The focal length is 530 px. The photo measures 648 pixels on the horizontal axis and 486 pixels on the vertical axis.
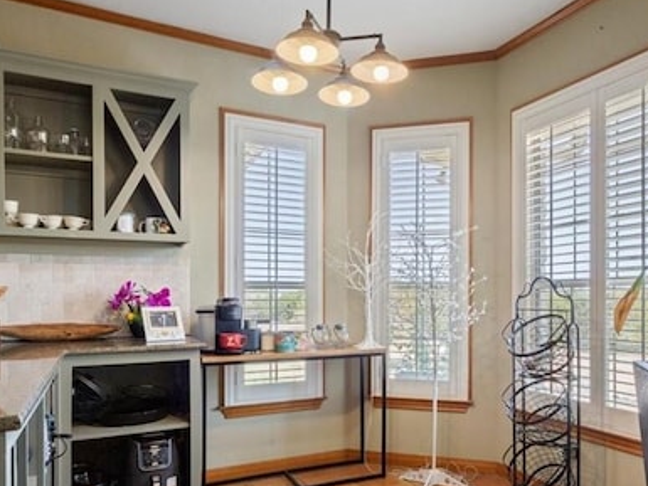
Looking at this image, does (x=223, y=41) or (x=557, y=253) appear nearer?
(x=557, y=253)

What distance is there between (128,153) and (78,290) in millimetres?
812

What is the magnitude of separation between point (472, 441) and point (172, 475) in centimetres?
184

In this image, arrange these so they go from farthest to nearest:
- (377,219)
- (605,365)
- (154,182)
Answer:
1. (377,219)
2. (154,182)
3. (605,365)

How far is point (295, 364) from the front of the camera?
137 inches

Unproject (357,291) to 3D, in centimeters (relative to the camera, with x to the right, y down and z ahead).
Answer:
(24, 34, 361)

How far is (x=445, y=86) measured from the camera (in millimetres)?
3581

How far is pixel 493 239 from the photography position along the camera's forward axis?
133 inches

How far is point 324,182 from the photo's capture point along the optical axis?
12.0 ft

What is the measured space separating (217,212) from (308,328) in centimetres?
94

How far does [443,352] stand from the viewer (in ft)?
11.2

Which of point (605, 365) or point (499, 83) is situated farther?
point (499, 83)

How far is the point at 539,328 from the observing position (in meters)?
2.95

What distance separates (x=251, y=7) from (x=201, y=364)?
1950 mm

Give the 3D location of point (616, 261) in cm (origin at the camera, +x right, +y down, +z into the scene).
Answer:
(146, 9, 253)

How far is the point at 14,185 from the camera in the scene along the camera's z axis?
119 inches

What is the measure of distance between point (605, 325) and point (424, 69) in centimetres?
203

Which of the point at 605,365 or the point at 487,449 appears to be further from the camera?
the point at 487,449

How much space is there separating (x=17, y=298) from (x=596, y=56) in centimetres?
329

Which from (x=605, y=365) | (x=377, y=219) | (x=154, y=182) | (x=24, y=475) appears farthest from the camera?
(x=377, y=219)

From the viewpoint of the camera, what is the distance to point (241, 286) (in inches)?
134

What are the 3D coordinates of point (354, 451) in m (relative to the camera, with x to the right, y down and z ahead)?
(0.21, 1.44, 3.56)

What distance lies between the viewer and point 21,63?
9.23 ft
